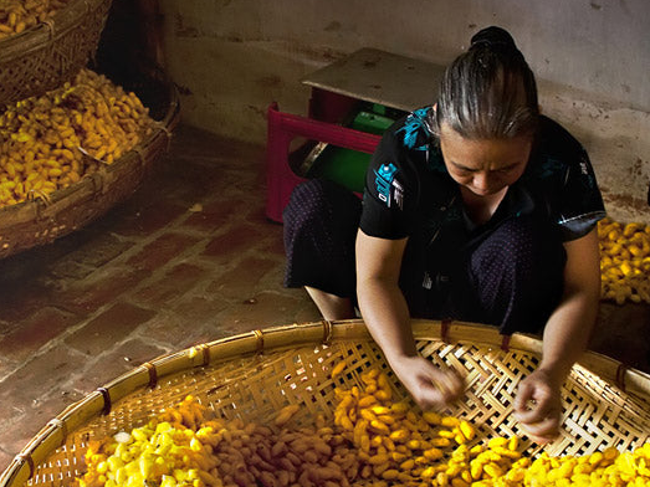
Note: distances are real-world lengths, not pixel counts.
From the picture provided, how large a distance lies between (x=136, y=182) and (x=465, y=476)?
75.6 inches

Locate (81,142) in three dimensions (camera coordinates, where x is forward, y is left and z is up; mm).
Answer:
(3426, 871, 361)

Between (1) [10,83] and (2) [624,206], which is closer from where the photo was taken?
(1) [10,83]

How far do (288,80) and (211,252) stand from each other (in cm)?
100

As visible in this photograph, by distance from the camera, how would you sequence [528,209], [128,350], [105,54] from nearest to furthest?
[528,209] → [128,350] → [105,54]

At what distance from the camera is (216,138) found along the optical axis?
4.41 metres

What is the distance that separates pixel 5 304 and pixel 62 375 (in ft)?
1.61

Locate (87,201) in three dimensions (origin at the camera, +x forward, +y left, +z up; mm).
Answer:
(3260, 809, 141)

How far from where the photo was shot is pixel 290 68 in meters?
4.11

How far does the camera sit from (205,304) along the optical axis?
319 cm

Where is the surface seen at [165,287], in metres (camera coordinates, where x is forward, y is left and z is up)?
(3.28, 0.55, -0.15)

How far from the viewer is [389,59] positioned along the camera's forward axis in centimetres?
367

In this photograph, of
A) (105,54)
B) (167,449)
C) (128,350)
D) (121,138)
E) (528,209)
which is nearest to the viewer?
(167,449)

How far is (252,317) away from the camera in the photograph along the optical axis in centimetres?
312

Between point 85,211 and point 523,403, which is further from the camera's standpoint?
point 85,211

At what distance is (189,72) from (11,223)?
158 centimetres

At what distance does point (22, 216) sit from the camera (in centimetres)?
305

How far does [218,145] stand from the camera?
434 centimetres

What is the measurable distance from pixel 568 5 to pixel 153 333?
71.5 inches

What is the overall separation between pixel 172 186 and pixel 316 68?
782 millimetres

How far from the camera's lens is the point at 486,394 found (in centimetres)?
215

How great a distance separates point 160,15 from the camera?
13.7ft
